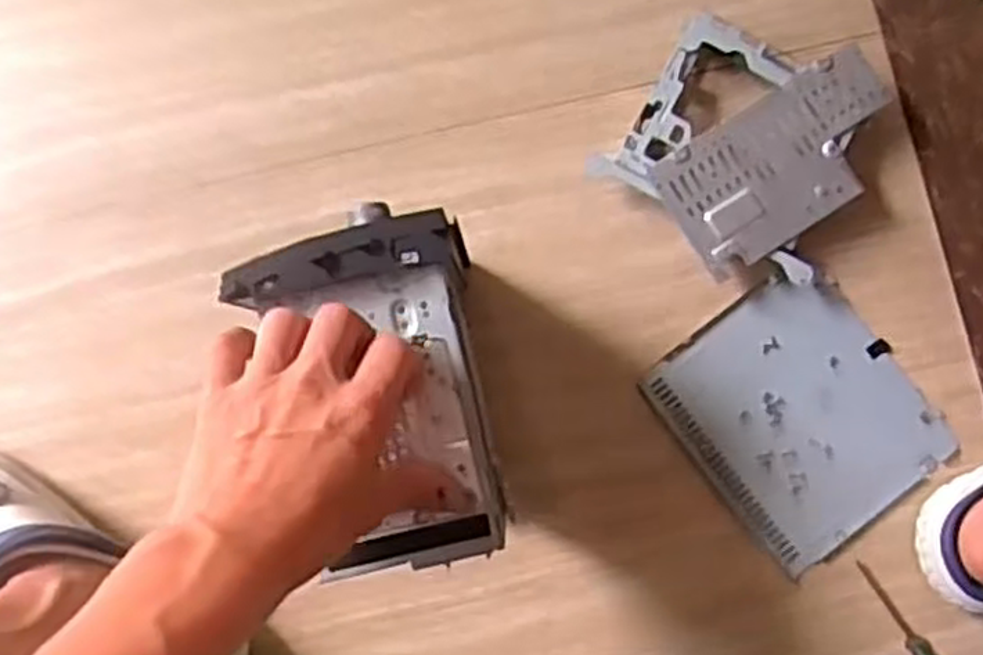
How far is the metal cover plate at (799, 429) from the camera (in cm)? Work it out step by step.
Edge pixels: (720, 314), (879, 516)
Actual size ≈ 17.7 cm
Size in the image = √((879 − 720)² + (516 − 314)²) = 257 px
Focal length ≈ 1000 px
Distance from the camera = focal length × actual size ÷ size in the image = 1000 × 17.7 ÷ 257 = 68.9 cm
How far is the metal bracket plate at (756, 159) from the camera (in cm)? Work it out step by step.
Edge pixels: (679, 229), (889, 98)
Actual size ≈ 16.7 cm
Size in the image = √((889 − 679)² + (229 − 98)²) = 248 px
Distance from the camera = focal length × actual size ÷ size in the image = 1000 × 16.7 ÷ 248 = 67.3 cm
